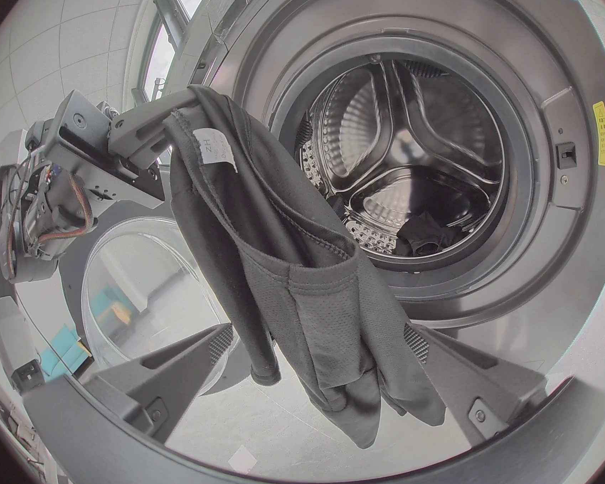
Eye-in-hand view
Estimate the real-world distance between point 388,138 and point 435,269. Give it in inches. About 12.3 inches
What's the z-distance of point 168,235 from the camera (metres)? About 0.239 metres
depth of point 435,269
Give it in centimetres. About 23.3 centimetres
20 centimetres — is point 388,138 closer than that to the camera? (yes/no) No
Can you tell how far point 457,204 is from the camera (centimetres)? About 37.5 centimetres
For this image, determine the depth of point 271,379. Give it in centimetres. About 14.0 centimetres
